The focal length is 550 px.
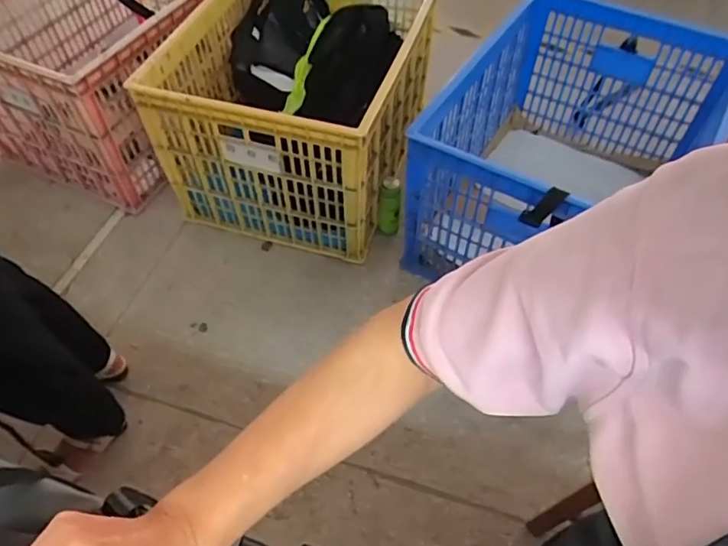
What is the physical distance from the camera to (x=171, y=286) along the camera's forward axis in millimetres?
1677

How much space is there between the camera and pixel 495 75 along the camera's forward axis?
1.539 m

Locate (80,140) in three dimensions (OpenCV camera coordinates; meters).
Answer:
(-0.927, -0.434, 1.816)

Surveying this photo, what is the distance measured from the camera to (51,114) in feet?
5.894

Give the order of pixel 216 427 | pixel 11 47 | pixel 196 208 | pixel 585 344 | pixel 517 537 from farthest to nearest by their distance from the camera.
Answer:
pixel 11 47, pixel 196 208, pixel 216 427, pixel 517 537, pixel 585 344

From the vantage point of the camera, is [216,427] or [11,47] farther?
[11,47]

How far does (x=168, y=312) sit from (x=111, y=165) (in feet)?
1.896

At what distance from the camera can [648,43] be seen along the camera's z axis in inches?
60.11

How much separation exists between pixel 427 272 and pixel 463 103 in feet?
1.630

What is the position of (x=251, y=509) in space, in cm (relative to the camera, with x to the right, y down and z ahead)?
(-6.7, 14.1, 33.0)

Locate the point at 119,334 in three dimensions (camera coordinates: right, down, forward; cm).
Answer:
(-70.8, 17.8, 160.7)

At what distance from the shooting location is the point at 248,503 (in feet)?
1.083

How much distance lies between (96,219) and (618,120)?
5.965ft

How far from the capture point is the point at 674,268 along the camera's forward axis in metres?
0.202

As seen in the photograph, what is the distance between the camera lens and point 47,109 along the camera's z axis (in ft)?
5.897

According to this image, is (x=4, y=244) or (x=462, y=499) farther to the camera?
(x=4, y=244)

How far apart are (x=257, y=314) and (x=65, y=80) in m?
0.871

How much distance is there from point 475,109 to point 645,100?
563mm

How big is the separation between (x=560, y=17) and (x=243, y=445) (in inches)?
61.28

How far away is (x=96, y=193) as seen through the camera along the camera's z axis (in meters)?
2.036

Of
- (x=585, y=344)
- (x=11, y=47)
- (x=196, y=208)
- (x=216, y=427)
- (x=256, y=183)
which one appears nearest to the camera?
(x=585, y=344)

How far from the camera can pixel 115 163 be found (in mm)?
1845

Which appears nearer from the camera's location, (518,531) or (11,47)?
(518,531)
